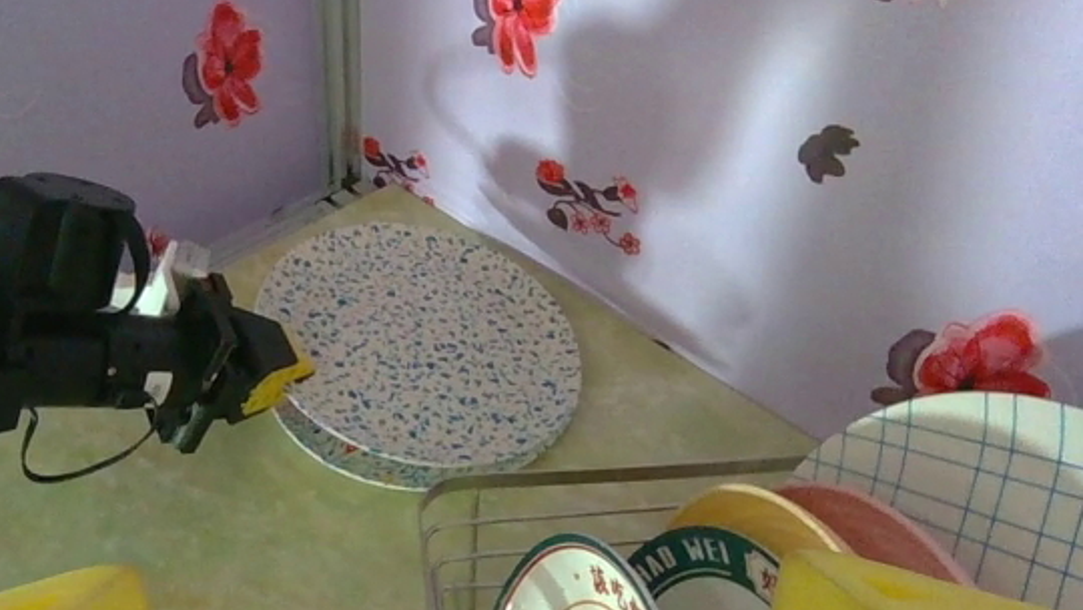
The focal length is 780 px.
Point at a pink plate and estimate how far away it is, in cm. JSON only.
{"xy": [893, 528], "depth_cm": 31.9}
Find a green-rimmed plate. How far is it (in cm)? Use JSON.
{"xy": [706, 570], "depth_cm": 37.7}
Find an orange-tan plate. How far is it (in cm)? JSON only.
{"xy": [757, 510], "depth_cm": 35.0}
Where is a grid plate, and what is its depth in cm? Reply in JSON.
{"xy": [983, 470], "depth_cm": 36.2}
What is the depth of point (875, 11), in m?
0.449
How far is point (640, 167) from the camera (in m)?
0.612
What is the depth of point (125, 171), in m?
0.696
